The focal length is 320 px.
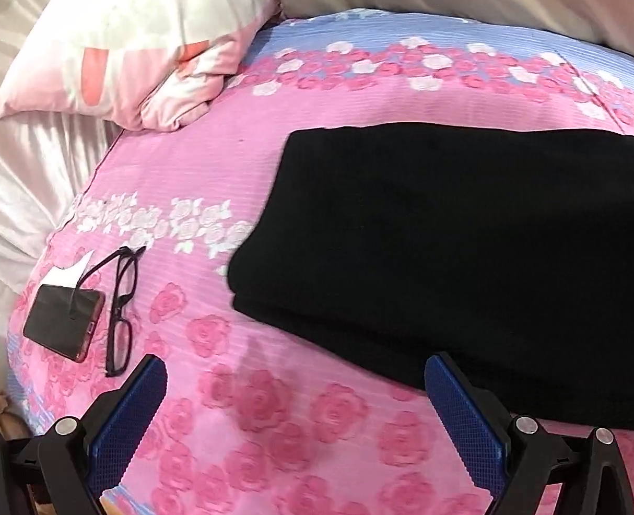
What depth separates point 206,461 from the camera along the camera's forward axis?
16.8cm

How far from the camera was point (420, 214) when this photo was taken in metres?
0.21

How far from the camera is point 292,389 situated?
182 millimetres

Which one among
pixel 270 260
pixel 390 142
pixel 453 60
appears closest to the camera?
pixel 270 260

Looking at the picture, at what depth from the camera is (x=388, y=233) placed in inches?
8.08

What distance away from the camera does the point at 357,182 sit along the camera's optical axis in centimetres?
22.6

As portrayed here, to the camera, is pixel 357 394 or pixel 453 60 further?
pixel 453 60

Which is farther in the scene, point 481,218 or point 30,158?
point 30,158

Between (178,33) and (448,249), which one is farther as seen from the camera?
(178,33)

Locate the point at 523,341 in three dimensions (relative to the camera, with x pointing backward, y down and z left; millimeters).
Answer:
(-155, 47, -120)

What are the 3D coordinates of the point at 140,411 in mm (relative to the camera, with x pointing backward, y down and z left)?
(-81, 48, 54)

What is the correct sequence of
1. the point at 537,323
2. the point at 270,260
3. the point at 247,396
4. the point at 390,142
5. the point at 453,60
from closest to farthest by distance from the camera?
the point at 537,323
the point at 247,396
the point at 270,260
the point at 390,142
the point at 453,60

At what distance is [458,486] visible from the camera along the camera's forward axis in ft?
0.42

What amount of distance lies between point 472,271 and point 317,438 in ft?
0.44

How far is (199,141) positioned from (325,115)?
0.498ft

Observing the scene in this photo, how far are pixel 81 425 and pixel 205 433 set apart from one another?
141 mm

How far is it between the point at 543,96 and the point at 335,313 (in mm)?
309

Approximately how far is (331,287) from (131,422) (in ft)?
0.46

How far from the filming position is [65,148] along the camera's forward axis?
37.3 centimetres

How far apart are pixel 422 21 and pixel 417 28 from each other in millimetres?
28

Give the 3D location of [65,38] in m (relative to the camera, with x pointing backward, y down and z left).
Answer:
(-0.233, -0.275, 0.300)

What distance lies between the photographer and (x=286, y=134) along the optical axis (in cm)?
30.3

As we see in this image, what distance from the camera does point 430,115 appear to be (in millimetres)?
266
